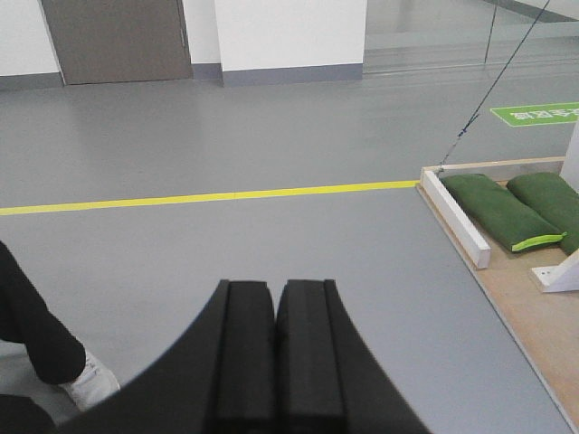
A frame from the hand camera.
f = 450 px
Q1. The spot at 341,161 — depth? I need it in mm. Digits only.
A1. 2078

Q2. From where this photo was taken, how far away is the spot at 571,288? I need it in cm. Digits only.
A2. 128.9

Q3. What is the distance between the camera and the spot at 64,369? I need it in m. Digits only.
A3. 0.995

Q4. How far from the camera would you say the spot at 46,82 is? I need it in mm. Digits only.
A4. 3268

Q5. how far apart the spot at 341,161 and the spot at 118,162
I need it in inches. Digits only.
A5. 42.6

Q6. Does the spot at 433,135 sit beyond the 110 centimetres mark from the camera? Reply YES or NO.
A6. YES

